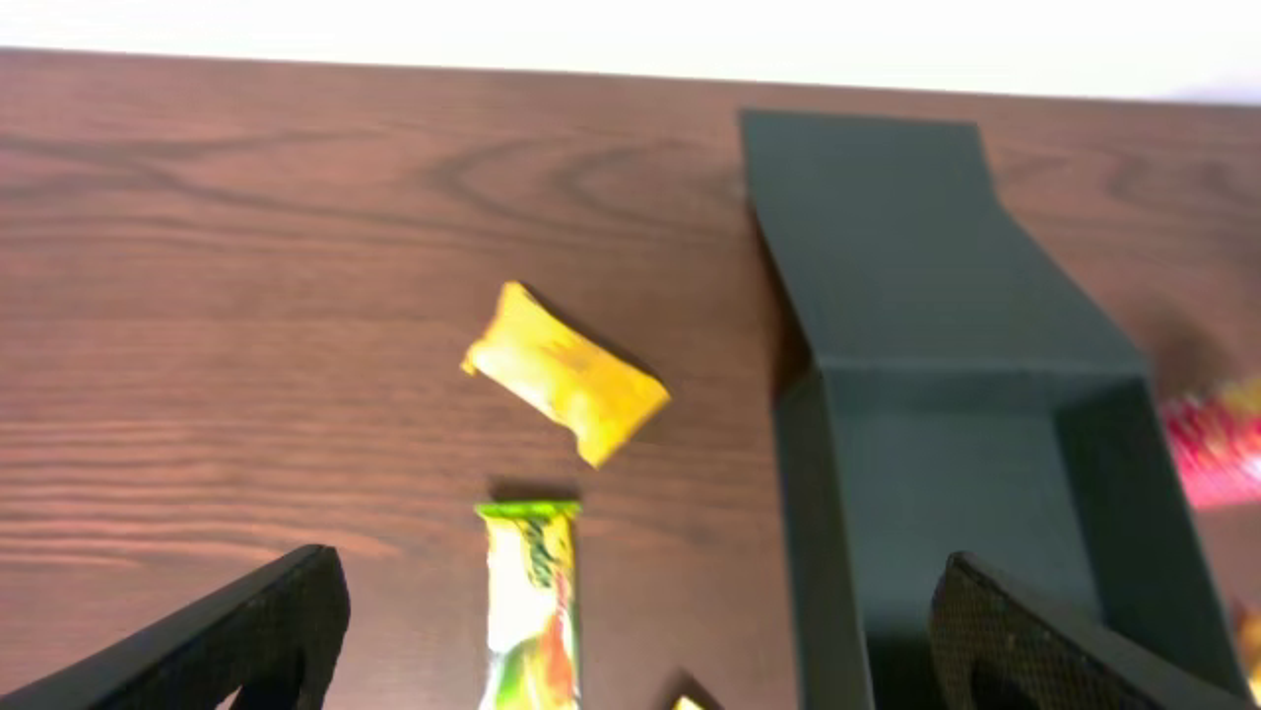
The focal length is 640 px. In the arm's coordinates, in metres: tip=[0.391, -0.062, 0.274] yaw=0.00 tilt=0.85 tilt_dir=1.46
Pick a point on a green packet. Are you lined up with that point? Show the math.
Green packet: pixel (532, 628)
Spot straight below the gripper: (568, 607)
Error right in the image ≈ -0.018 m
Error up in the image ≈ -0.010 m
Image right, in the arm's axes = (cos(yaw), sin(yaw)) = (cos(0.00), sin(0.00)) = (1.000, 0.000)
Image up, in the arm's axes = (-sin(yaw), cos(yaw)) = (0.000, 1.000)
Move = error right × image right + error up × image up = -0.018 × (1.000, 0.000) + (-0.010) × (0.000, 1.000) = (-0.018, -0.010) m
New position = tip + move = (0.391, -0.062) + (-0.018, -0.010) = (0.373, -0.072) m
Distance to move = √((-0.018)² + (-0.010)²) = 0.021 m
Lined up (within 0.02 m)? 0.021 ≥ 0.02, so no
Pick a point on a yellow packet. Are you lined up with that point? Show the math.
Yellow packet: pixel (554, 367)
Spot straight below the gripper: (568, 607)
Error right in the image ≈ -0.014 m
Error up in the image ≈ 0.129 m
Image right, in the arm's axes = (cos(yaw), sin(yaw)) = (cos(0.00), sin(0.00)) = (1.000, 0.000)
Image up, in the arm's axes = (-sin(yaw), cos(yaw)) = (0.000, 1.000)
Move = error right × image right + error up × image up = -0.014 × (1.000, 0.000) + 0.129 × (0.000, 1.000) = (-0.014, 0.129) m
New position = tip + move = (0.391, -0.062) + (-0.014, 0.129) = (0.377, 0.067) m
Distance to move = √((-0.014)² + 0.129²) = 0.130 m
Lined up (within 0.02 m)? 0.130 ≥ 0.02, so no
